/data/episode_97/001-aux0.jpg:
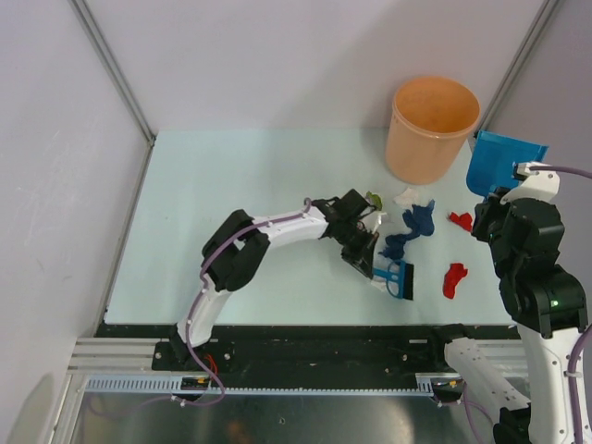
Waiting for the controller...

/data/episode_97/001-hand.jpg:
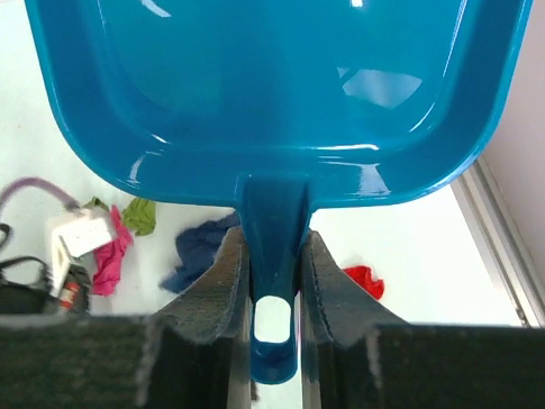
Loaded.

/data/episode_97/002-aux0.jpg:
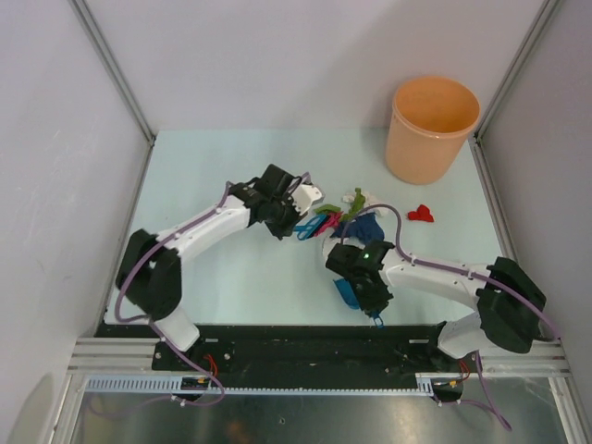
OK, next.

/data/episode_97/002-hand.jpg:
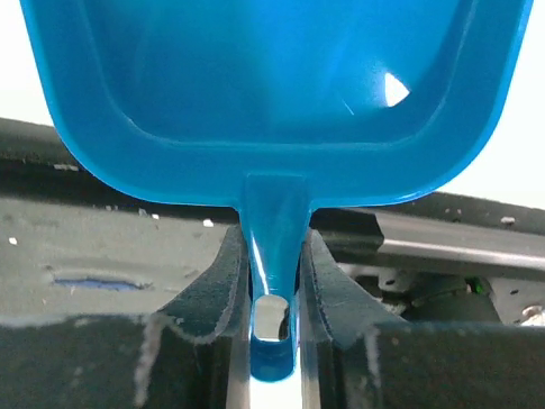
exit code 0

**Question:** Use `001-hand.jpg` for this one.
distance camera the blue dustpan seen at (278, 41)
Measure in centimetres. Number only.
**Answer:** 12.2

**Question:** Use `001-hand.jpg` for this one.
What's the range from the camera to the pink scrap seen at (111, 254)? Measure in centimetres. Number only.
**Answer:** 49.8

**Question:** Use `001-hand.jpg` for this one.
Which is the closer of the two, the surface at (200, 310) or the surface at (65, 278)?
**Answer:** surface at (200, 310)

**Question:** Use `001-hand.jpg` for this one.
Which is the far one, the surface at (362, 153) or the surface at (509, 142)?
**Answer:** surface at (509, 142)

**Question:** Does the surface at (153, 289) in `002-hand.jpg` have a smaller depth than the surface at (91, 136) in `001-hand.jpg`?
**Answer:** Nope.

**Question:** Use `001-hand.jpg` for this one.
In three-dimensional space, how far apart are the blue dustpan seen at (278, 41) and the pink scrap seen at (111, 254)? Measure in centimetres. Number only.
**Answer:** 43.0

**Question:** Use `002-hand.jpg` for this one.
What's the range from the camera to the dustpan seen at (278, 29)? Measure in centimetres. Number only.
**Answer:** 12.2

